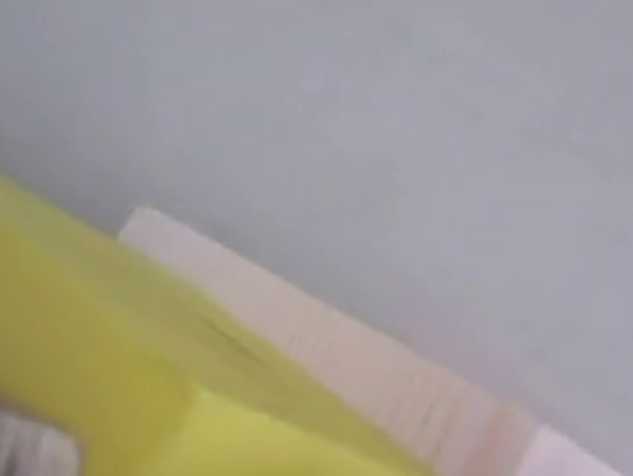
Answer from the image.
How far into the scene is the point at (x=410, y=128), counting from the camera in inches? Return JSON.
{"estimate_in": 10}
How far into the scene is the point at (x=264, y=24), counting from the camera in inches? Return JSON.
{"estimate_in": 11}
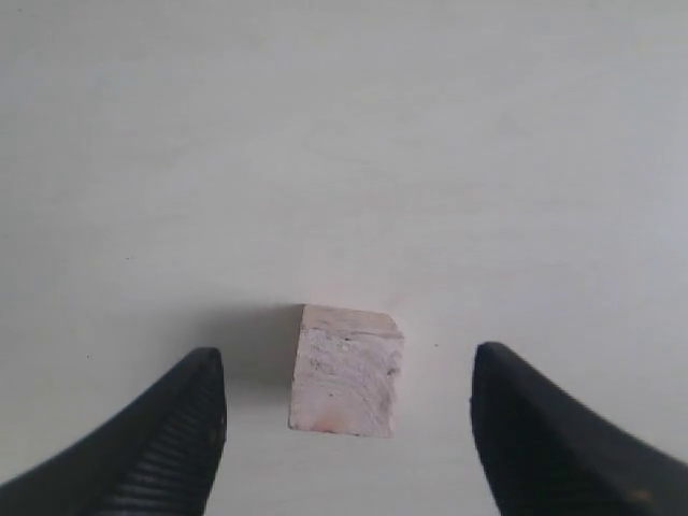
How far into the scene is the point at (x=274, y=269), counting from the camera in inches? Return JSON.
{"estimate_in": 9}
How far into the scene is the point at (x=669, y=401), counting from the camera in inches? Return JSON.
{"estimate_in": 10}
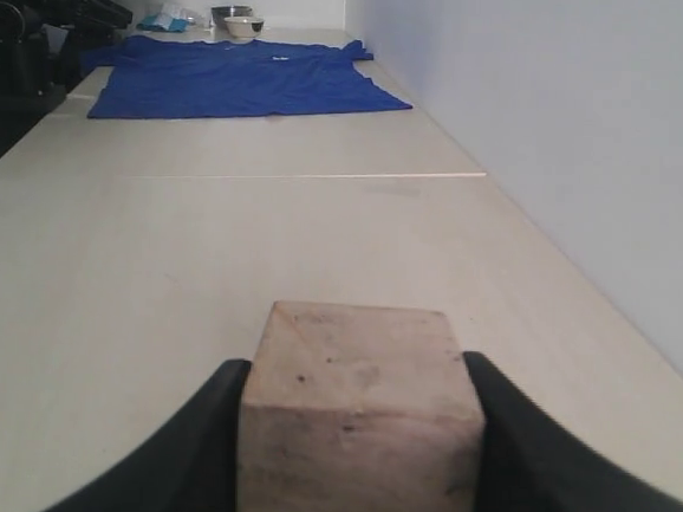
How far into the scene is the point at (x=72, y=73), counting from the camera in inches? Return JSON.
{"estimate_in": 52}
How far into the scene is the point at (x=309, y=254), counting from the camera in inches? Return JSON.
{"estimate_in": 25}
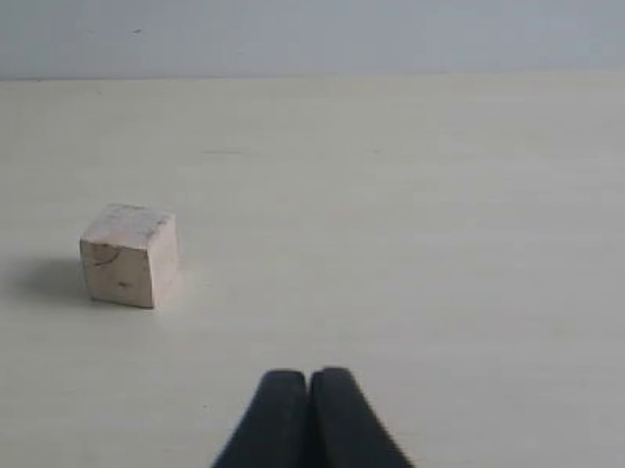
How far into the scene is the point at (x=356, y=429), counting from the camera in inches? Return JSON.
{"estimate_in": 4}
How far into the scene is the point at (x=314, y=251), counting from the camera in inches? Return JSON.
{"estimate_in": 18}
